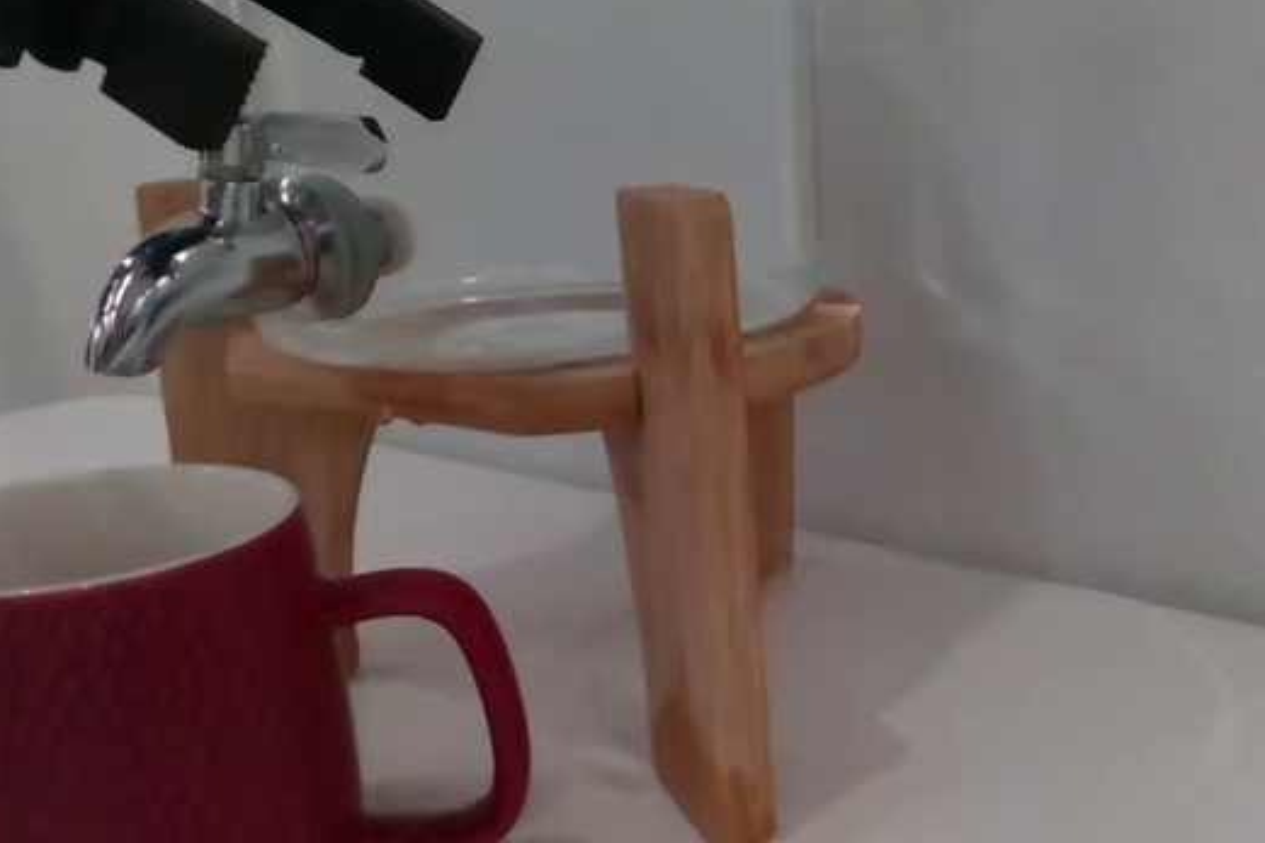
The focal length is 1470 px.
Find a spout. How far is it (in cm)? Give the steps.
Pixel: (202, 273)
Opposite edges: (160, 231), (205, 325)
Size in pixels = sqrt((205 - 160)^2 + (325 - 231)^2) = 104 px
True size ≈ 2.3 cm
Distance = focal length * true size / size in pixels = 1470 * 2.3 / 104 = 32.5 cm
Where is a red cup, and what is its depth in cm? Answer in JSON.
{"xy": [149, 686], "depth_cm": 26.0}
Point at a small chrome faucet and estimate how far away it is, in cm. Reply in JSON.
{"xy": [273, 241], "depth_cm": 32.6}
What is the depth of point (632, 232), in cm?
32.0
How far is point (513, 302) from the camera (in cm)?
34.0
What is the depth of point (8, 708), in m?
0.253
